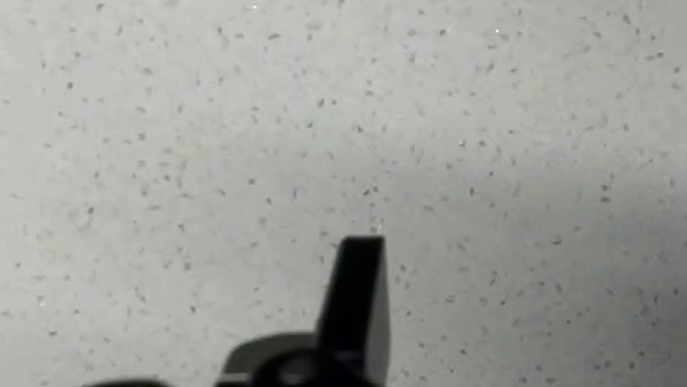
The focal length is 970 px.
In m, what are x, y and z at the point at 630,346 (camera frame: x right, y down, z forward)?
(0.108, 0.058, 0.357)

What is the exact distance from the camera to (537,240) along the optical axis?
0.36 metres

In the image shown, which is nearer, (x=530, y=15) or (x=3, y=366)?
(x=530, y=15)

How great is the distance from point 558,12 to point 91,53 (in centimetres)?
17.0

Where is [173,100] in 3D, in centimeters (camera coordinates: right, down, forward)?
(-6.1, -3.4, 36.6)

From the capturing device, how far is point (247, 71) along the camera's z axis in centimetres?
36.0

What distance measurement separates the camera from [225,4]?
35.7cm

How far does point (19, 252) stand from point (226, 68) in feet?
0.35

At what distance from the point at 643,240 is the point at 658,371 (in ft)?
0.17

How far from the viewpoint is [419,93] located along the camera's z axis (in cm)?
35.2

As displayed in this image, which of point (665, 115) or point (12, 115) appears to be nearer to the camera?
point (665, 115)

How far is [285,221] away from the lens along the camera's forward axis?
1.210 ft

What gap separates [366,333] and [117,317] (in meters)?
0.27

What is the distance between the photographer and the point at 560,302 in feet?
1.18

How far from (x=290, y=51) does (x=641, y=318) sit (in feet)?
0.53

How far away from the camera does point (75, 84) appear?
1.217 feet

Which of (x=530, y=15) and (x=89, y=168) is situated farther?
(x=89, y=168)

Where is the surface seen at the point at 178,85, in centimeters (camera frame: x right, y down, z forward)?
(-5.9, -3.9, 36.5)

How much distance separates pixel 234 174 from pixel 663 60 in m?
0.16

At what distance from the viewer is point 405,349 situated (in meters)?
0.37

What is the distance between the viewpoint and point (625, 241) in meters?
0.35
